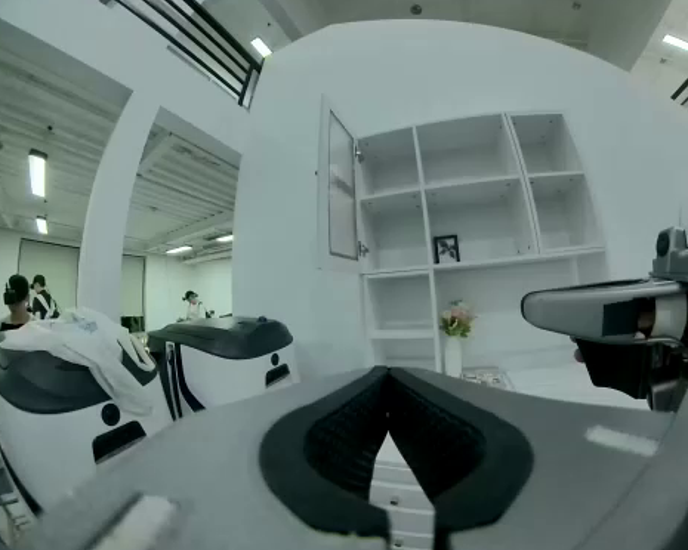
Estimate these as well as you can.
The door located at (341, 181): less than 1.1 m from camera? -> yep
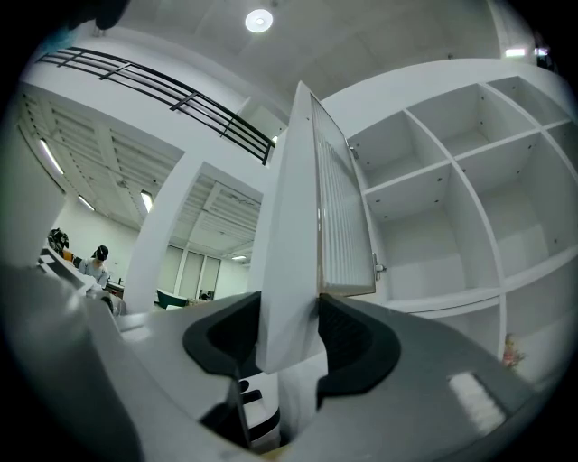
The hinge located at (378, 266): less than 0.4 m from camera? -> yep
